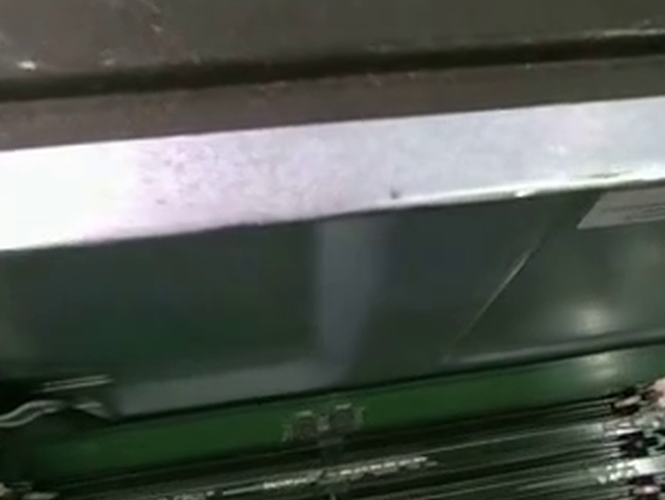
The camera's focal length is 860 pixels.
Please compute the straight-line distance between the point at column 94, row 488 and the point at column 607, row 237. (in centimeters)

roughly 13.2 cm

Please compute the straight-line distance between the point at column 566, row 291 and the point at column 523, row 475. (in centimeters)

roughly 7.3 cm

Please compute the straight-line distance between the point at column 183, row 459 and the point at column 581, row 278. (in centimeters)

roughly 10.5 cm

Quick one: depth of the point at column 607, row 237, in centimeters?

I'd say 10.7 cm.

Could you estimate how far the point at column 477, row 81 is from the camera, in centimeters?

Maybe 5.9 cm.

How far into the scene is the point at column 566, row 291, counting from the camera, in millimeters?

Roughly 137 mm from the viewpoint.

